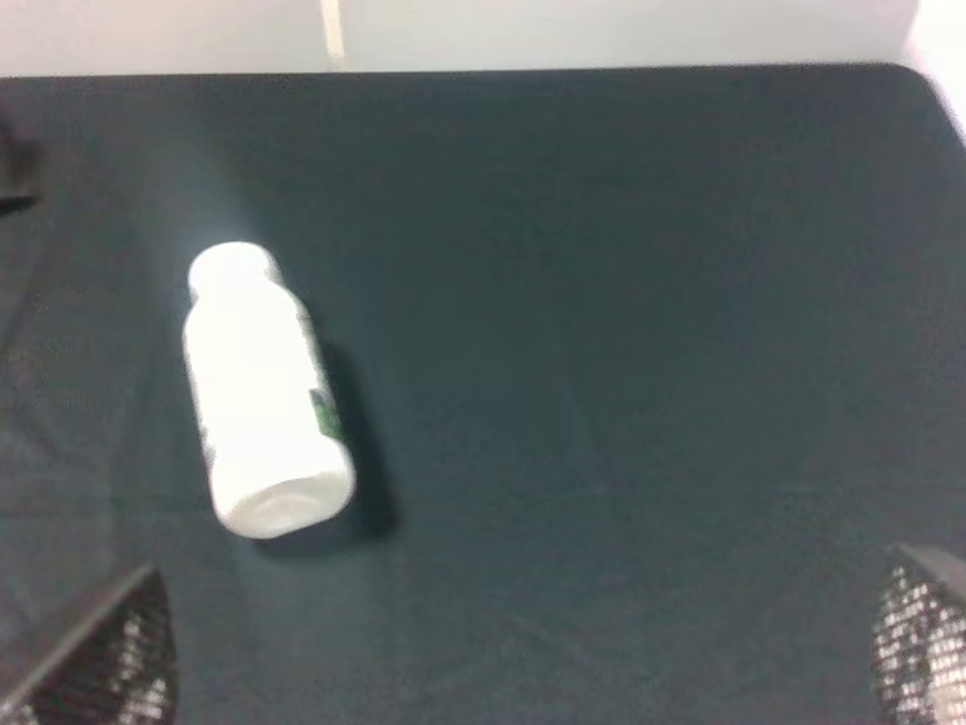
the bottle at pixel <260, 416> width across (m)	0.059
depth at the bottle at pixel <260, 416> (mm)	395
